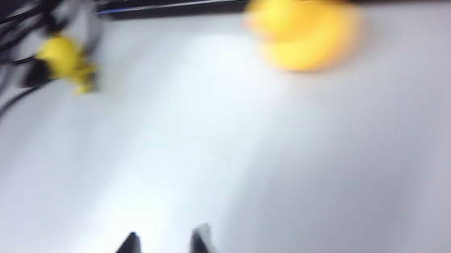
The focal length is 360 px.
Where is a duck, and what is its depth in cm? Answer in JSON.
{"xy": [302, 27], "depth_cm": 19.9}
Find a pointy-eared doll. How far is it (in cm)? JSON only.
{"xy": [66, 60], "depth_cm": 27.7}
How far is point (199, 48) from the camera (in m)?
0.267
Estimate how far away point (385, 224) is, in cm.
16.0
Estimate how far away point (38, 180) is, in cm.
28.0
